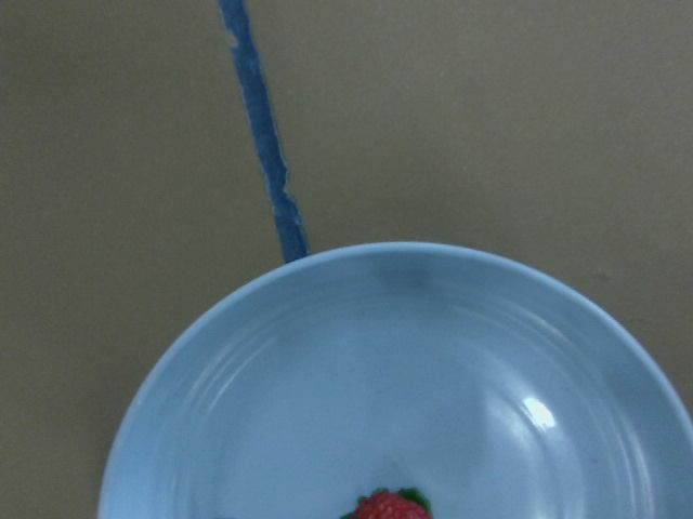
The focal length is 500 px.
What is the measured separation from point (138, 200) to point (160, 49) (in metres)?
0.057

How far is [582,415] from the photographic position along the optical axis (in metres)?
0.173

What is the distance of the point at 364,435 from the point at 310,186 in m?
0.092

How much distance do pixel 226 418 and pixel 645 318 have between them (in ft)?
0.503

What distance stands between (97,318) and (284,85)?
0.363 ft

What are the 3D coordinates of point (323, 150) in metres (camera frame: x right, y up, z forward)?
(-0.009, 0.039, 0.183)

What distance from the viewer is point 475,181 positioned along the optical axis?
18.1cm

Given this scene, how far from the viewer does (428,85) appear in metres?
0.181

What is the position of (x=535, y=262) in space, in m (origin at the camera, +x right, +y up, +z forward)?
(0.067, -0.002, 0.180)

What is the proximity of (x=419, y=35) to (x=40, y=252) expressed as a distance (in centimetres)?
16.2

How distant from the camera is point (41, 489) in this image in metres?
0.188

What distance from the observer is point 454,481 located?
17.8cm

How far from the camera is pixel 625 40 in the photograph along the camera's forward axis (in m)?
0.179

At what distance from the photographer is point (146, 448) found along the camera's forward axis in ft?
0.542

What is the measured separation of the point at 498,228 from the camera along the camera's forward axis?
7.10 inches

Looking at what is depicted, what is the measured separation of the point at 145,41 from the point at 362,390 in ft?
0.494

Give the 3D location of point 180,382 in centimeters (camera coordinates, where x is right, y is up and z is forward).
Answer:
(-5.5, -4.1, 16.4)

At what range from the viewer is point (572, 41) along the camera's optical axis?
0.179 metres
